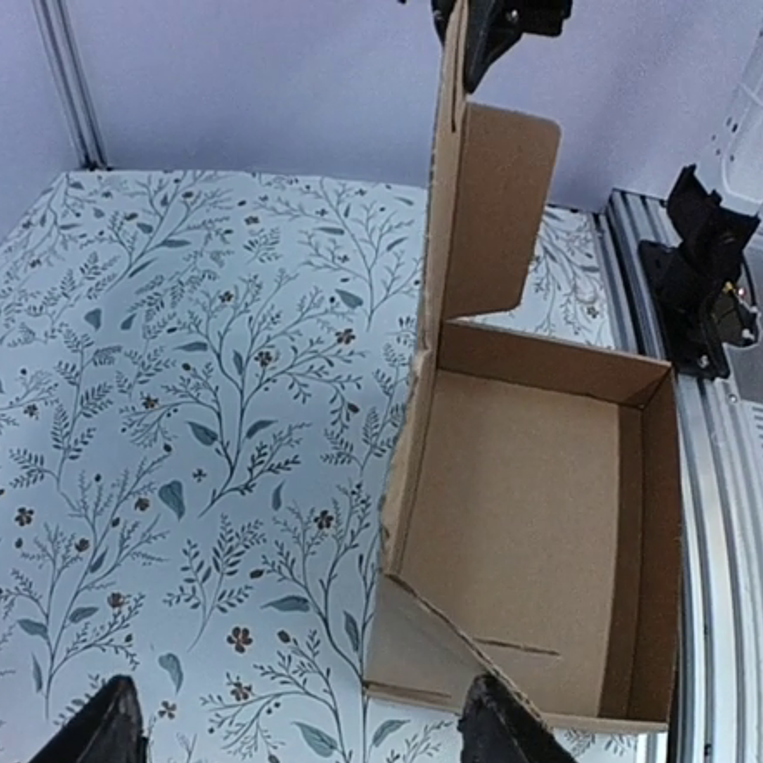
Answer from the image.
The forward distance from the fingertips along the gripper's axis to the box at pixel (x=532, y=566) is twenty-three centimetres.
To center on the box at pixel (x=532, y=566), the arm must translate right.
